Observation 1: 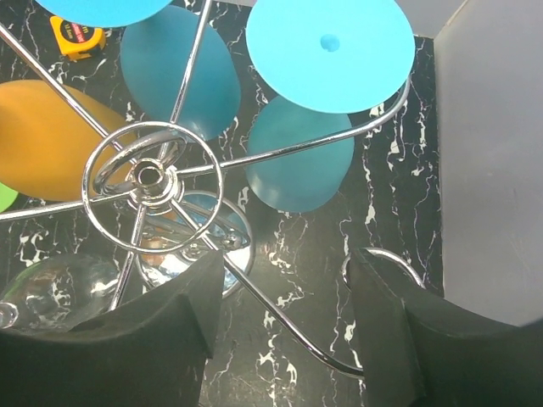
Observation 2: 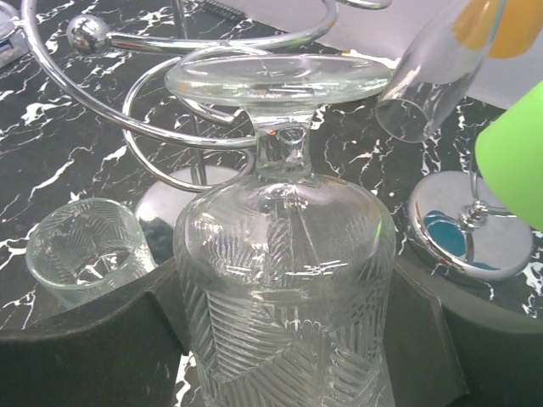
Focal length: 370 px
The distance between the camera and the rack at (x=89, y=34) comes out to 12.6 cm.
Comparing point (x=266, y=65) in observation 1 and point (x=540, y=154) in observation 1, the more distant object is point (x=540, y=154) in observation 1.
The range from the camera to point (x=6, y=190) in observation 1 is 44.8 cm.
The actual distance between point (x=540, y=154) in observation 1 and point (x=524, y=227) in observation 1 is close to 7.6 cm.
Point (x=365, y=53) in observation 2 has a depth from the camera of 59.5 cm.
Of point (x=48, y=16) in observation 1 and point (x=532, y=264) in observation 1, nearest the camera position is point (x=532, y=264) in observation 1.
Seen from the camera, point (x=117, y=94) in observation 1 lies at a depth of 49.2 cm.
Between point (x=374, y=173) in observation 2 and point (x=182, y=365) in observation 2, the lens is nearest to point (x=182, y=365) in observation 2.
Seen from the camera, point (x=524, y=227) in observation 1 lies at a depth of 36.4 cm.
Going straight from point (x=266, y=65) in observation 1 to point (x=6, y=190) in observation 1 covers 43.0 cm.
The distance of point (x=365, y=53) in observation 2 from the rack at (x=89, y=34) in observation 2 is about 54.9 cm.
